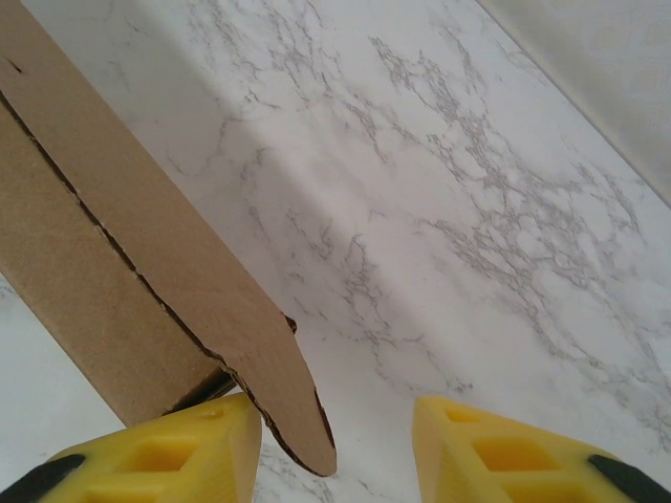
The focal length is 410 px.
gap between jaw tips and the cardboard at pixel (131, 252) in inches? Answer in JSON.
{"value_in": 2.2}
